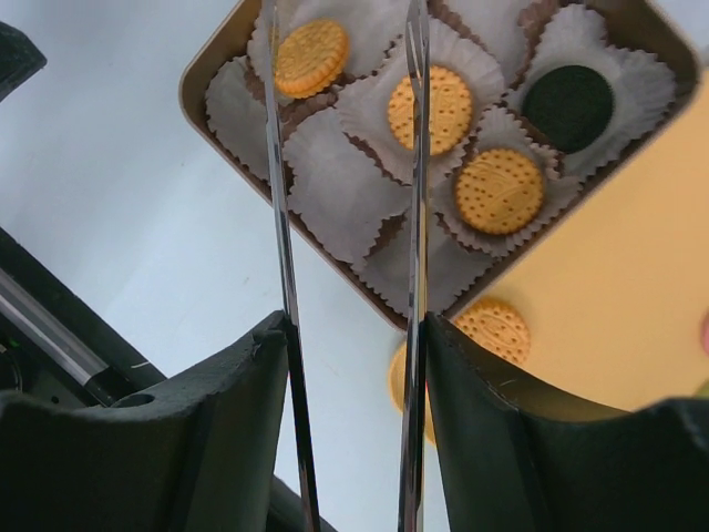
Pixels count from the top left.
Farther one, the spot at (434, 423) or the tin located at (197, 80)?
the tin located at (197, 80)
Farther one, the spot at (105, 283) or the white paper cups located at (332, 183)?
the spot at (105, 283)
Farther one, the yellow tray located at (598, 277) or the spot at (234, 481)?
the yellow tray located at (598, 277)
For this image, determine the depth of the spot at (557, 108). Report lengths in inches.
9.2 inches
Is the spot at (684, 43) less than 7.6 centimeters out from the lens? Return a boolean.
false
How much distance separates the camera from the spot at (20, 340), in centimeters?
31.1 centimeters
